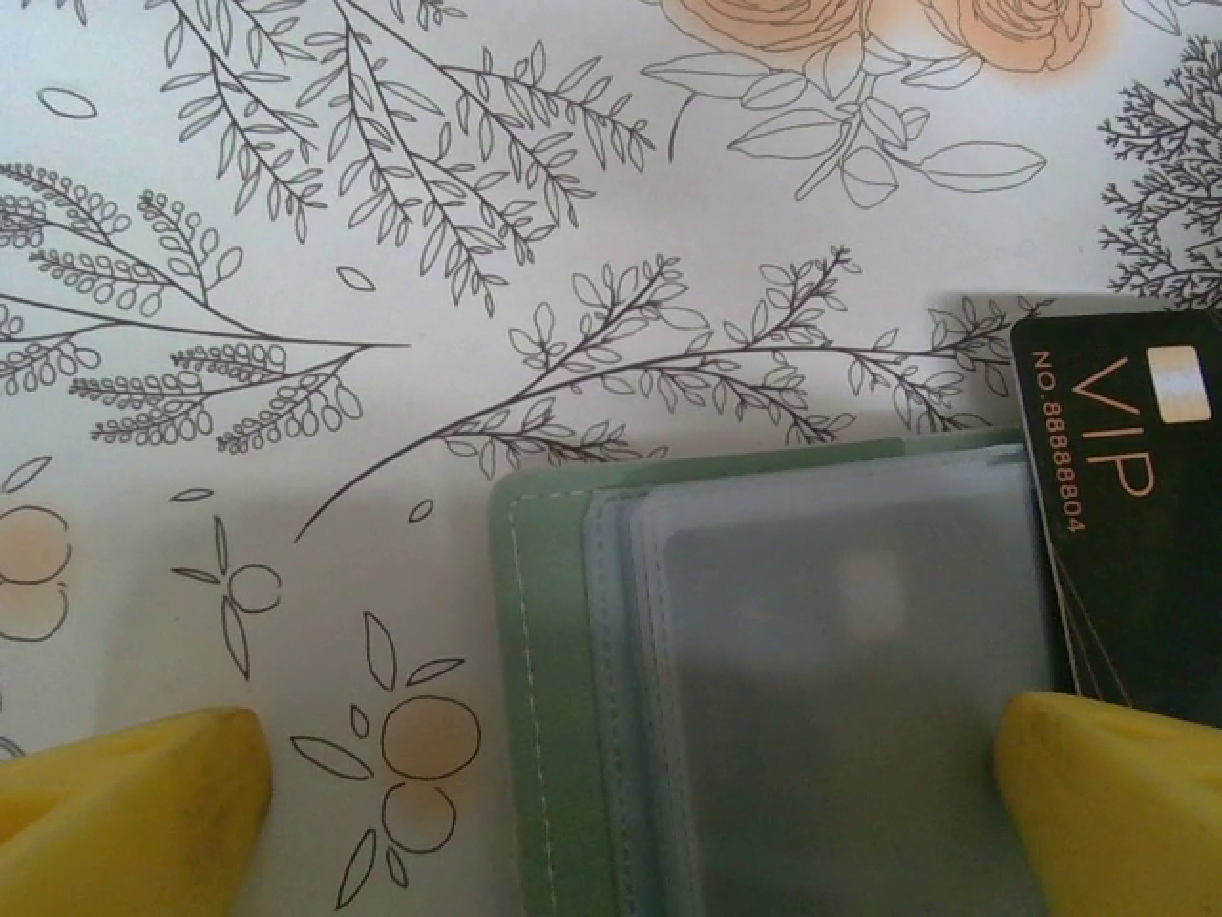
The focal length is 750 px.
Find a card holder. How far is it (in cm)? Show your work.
Pixel: (816, 635)
Endpoints: (597, 715), (1052, 678)
Span in pixels = sqrt((1052 - 597)^2 + (715 - 678)^2) = 457 px
True span ≈ 6.0 cm
Depth = focal length * true span / span in pixels = 750 * 6.0 / 457 = 9.8 cm
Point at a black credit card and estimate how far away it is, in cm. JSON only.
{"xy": [1117, 390], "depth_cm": 10.1}
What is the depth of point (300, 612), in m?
0.10
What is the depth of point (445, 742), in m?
0.10
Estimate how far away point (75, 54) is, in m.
0.10
